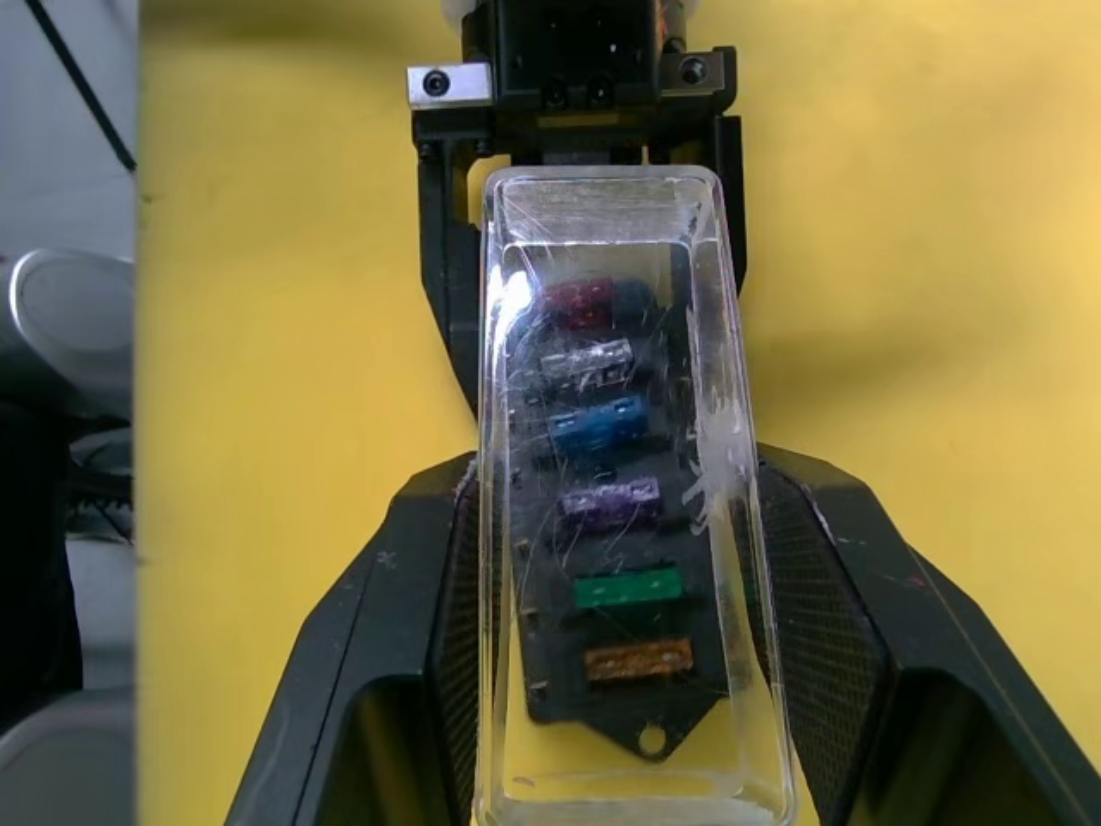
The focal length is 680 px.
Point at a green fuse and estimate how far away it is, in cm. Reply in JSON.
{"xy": [628, 589], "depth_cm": 10.2}
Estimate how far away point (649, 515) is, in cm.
10.4
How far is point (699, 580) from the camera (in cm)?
10.1
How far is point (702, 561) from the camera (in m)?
0.101
